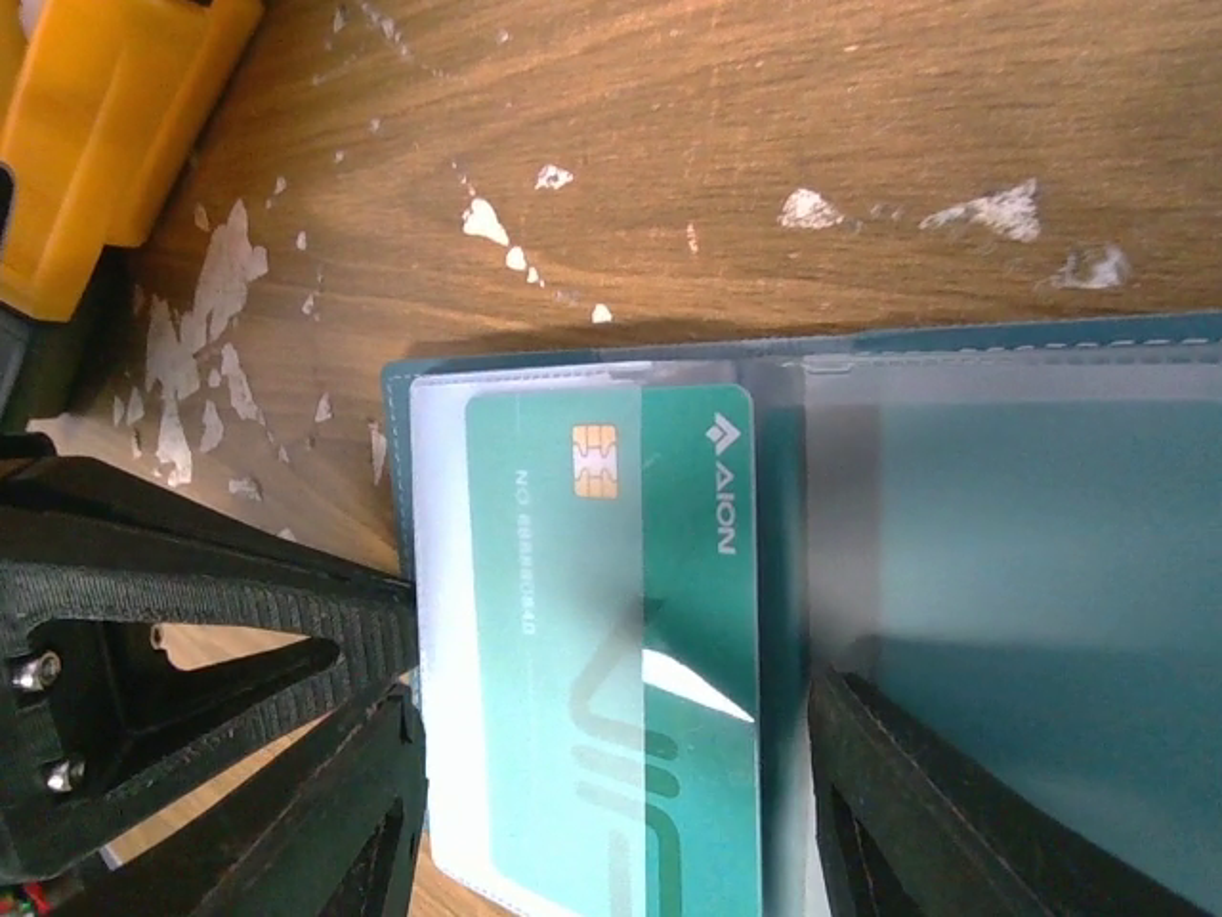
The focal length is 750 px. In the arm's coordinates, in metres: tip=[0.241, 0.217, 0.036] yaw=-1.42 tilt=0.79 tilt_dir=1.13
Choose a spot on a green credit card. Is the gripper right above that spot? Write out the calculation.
Green credit card: at (611, 575)
Going straight down, the gripper lands at: (674, 691)
Offset right in the picture ≈ -0.010 m
Offset up in the picture ≈ 0.015 m
Picture right, in the arm's axes = (cos(yaw), sin(yaw)) = (cos(-1.42), sin(-1.42)) = (0.150, -0.989)
Picture up, in the arm's axes = (-sin(yaw), cos(yaw)) = (0.989, 0.150)
Move = offset right × picture right + offset up × picture up = -0.010 × (0.150, -0.989) + 0.015 × (0.989, 0.150) = (0.013, 0.012) m
Goal = tip + move = (0.241, 0.217) + (0.013, 0.012) = (0.254, 0.229) m
Distance to move = √(0.013² + 0.012²) = 0.018 m
Lined up (within 0.02 m)? 0.018 < 0.02, so yes
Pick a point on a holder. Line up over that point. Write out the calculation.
Holder: at (993, 495)
Going straight down, the gripper lands at: (674, 691)
Offset right in the picture ≈ 0.040 m
Offset up in the picture ≈ 0.028 m
Picture right, in the arm's axes = (cos(yaw), sin(yaw)) = (cos(-1.42), sin(-1.42)) = (0.150, -0.989)
Picture up, in the arm's axes = (-sin(yaw), cos(yaw)) = (0.989, 0.150)
Move = offset right × picture right + offset up × picture up = 0.040 × (0.150, -0.989) + 0.028 × (0.989, 0.150) = (0.034, -0.035) m
Goal = tip + move = (0.241, 0.217) + (0.034, -0.035) = (0.275, 0.182) m
Distance to move = √(0.034² + (-0.035)²) = 0.049 m
Lined up before moving (within 0.02 m)? 0.049 ≥ 0.02, so no
